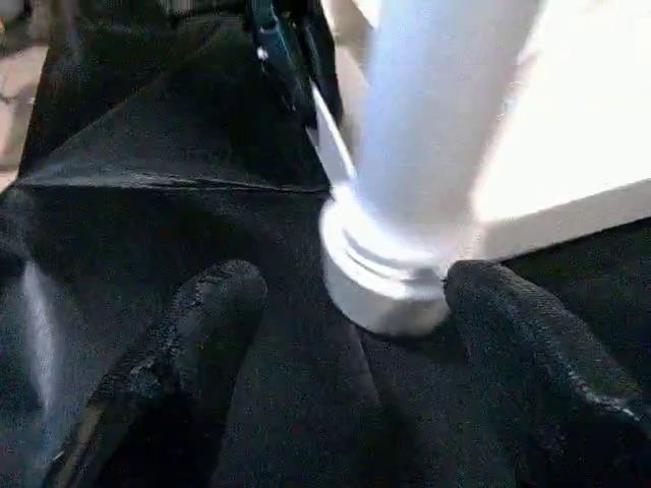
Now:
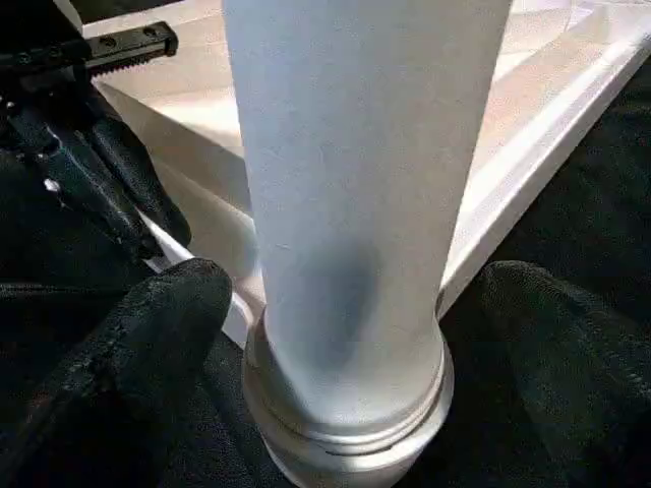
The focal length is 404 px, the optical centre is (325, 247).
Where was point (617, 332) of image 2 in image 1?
on the gripper
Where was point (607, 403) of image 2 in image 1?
on the gripper
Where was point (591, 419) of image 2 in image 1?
on the gripper
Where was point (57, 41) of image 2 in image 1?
out of view
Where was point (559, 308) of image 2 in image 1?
on the gripper
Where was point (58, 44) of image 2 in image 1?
out of view
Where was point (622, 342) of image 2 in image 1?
on the gripper
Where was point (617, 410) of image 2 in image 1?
on the gripper
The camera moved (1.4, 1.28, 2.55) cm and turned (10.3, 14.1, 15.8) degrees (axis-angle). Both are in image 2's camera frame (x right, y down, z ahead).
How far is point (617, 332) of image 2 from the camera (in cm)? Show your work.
Match in image 1: it moves with the camera, so can't triangulate
Depth ≈ 6.3 cm
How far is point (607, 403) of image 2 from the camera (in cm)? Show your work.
Match in image 1: it moves with the camera, so can't triangulate
Depth ≈ 6.0 cm
